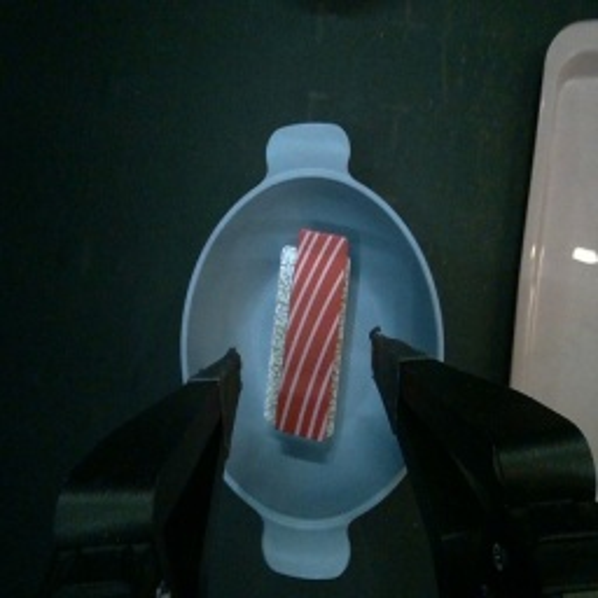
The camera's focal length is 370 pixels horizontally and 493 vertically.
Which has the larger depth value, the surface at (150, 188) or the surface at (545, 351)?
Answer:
The surface at (150, 188) is the farther one.
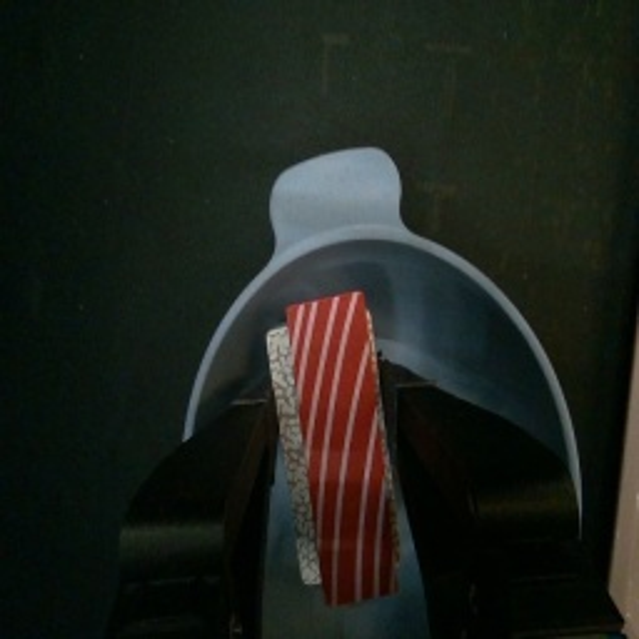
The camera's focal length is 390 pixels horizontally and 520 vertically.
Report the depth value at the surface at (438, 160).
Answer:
The surface at (438, 160) sits about 17.0 centimeters away.
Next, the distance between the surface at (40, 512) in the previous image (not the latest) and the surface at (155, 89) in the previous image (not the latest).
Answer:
My estimate is 23.8 centimeters.
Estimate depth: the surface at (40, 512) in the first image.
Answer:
It's about 25.5 centimeters away.
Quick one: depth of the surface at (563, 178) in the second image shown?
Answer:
Close to 16.5 centimeters.
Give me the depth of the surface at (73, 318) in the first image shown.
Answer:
Somewhere near 25.8 centimeters.
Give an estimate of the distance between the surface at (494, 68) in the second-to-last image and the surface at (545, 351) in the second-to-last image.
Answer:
About 13.5 centimeters.
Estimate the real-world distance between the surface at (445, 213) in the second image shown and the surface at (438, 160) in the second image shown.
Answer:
~1.8 centimeters
